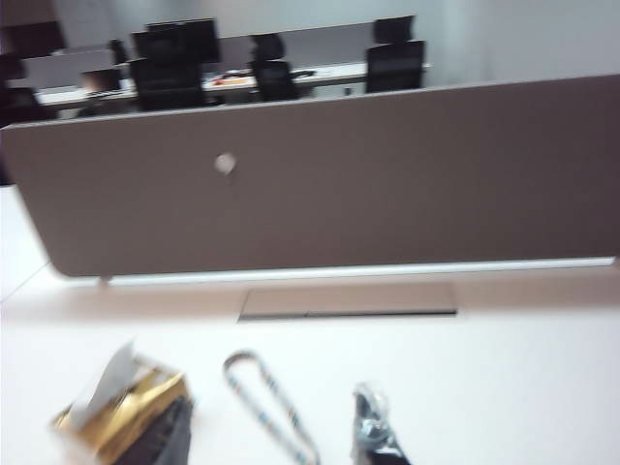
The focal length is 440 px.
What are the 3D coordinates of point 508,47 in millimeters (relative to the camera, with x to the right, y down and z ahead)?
(886, -843, 2039)

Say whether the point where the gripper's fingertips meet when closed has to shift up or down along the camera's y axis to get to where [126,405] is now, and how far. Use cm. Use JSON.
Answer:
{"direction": "down", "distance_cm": 17.1}

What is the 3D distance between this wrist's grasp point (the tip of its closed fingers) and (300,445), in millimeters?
485

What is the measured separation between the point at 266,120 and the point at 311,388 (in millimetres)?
415

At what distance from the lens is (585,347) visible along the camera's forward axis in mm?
626

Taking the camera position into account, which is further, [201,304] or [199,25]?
[199,25]

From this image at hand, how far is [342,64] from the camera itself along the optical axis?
130.16 inches

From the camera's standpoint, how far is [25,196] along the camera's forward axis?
0.822m

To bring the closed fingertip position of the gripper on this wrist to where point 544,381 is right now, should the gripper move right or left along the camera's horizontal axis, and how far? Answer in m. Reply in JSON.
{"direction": "right", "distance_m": 0.309}

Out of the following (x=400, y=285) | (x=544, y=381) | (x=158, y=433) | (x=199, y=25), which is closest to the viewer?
(x=158, y=433)

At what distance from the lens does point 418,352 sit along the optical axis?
25.61 inches

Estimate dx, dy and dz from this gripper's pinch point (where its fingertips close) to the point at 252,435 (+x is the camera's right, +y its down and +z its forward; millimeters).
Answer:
(-69, 216, 453)

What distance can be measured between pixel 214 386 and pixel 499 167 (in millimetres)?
554

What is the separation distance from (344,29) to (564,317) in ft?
9.800

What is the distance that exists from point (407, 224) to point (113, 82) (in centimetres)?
314.1

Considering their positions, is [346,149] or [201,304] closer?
[346,149]

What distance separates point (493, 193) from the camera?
29.04 inches

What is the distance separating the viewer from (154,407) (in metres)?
0.542

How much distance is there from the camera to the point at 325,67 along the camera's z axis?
326.9cm

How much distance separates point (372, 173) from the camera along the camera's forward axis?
739mm

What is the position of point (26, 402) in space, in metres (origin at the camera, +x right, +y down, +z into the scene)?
(-0.418, 0.248, 0.637)

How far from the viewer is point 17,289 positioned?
0.930m

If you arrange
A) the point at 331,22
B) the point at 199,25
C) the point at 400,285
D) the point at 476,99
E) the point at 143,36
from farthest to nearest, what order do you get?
the point at 331,22 → the point at 199,25 → the point at 143,36 → the point at 400,285 → the point at 476,99

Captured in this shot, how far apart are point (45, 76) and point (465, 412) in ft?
12.823

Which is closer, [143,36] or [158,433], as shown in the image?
[158,433]

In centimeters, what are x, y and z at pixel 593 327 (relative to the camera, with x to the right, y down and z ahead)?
(41.5, 14.5, 66.1)

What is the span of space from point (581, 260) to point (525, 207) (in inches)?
6.88
